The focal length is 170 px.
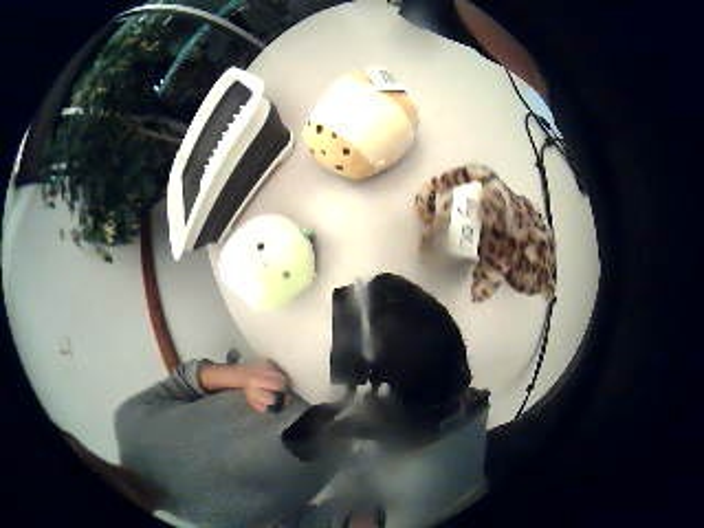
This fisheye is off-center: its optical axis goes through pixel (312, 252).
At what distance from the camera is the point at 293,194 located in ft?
0.872

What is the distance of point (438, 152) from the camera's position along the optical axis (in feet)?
0.494

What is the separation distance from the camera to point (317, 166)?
0.244m

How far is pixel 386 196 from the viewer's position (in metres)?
0.190

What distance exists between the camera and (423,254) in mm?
167

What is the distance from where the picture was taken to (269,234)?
191 mm

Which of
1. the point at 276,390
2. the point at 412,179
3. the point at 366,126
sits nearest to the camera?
the point at 366,126

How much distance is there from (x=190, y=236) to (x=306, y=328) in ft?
0.861

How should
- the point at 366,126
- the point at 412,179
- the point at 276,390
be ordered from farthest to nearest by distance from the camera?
the point at 276,390 → the point at 412,179 → the point at 366,126

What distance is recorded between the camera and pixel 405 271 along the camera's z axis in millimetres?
178

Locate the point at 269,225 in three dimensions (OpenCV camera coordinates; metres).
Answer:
(-0.050, -0.032, 0.196)

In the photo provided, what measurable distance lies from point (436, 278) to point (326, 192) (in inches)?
7.02

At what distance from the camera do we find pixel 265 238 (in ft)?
0.625

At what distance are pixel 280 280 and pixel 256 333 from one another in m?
0.223

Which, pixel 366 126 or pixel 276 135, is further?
pixel 276 135

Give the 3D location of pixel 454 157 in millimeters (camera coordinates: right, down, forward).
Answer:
(162, -109, 141)

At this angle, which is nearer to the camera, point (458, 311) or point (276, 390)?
point (458, 311)

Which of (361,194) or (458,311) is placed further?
(361,194)

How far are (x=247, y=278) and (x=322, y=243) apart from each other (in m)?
0.110

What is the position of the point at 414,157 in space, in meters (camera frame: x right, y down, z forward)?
(0.122, -0.114, 0.167)

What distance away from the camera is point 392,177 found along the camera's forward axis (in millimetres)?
184

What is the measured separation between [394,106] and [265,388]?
419mm

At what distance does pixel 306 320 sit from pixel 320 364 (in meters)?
0.079
